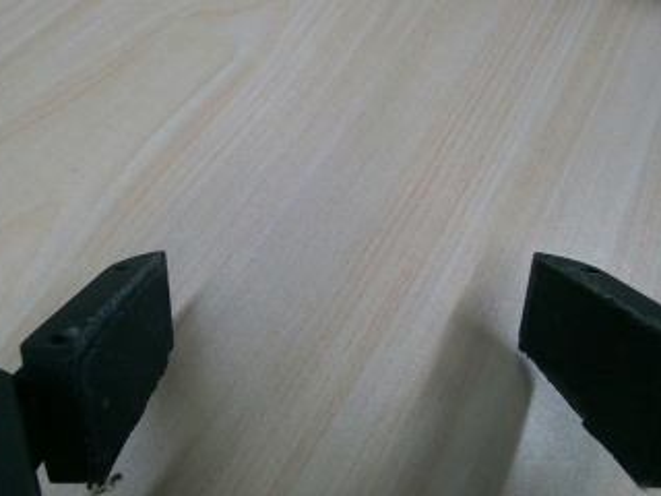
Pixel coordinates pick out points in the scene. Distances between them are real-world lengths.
The Euclidean distance from point (333, 306) to point (383, 286) measures 0.014m.
Point (575, 259) is at a depth of 0.119m.
From where the picture was taken, point (116, 437) is about 0.067m away.
